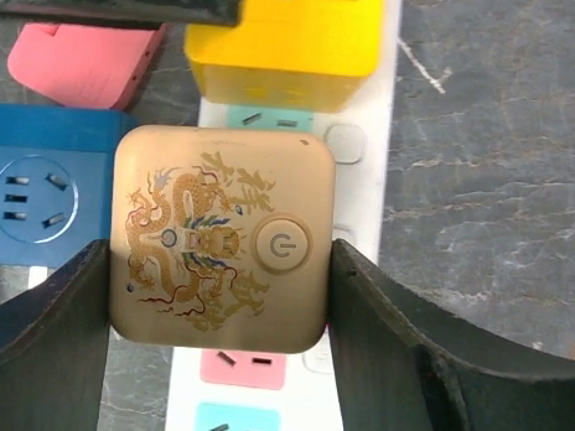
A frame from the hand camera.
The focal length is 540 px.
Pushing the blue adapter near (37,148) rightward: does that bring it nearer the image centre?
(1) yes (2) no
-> 1
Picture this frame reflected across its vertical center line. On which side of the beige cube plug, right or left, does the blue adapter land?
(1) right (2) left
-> 1
